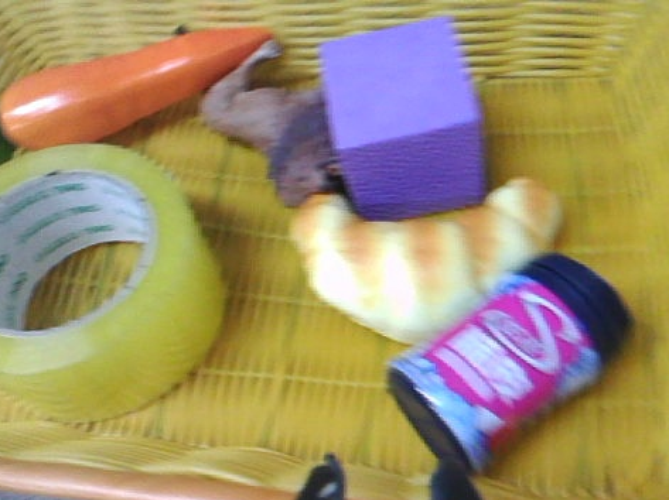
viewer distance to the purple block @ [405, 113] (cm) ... 28.3
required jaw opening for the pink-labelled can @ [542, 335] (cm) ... 4.2
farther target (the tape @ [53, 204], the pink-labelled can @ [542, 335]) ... tape
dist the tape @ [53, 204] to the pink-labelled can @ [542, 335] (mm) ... 221
